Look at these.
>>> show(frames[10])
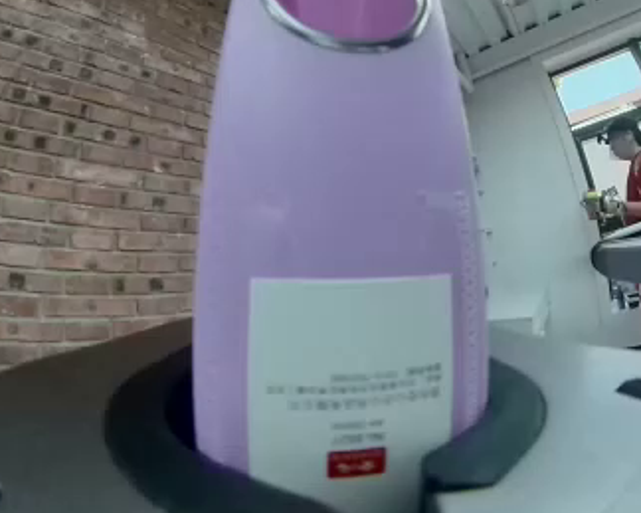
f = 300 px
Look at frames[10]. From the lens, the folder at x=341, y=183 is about 6.1cm away.
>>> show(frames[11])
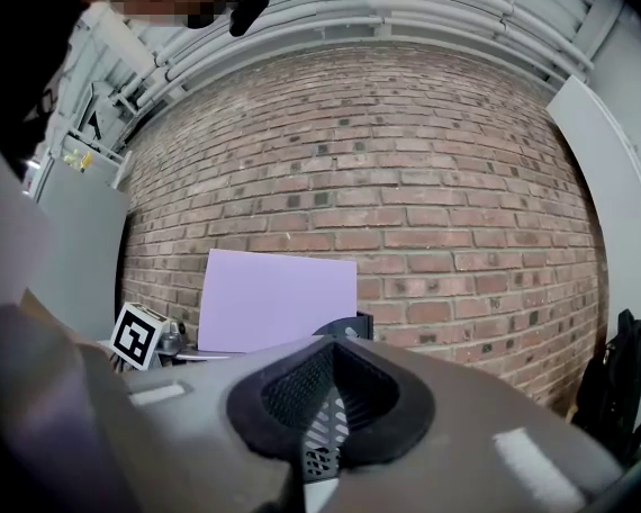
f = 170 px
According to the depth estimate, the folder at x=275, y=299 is 24.6cm from the camera.
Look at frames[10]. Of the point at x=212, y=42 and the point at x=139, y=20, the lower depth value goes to the point at x=139, y=20.
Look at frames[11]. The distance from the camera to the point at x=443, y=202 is 37.3cm.
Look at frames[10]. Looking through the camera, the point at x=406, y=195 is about 6.2cm away.
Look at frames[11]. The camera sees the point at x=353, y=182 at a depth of 43.4cm.
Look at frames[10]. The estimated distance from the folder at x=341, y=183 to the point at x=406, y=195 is 1.5cm.
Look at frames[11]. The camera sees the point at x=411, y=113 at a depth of 43.2cm.
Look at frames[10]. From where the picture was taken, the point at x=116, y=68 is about 69.8cm away.
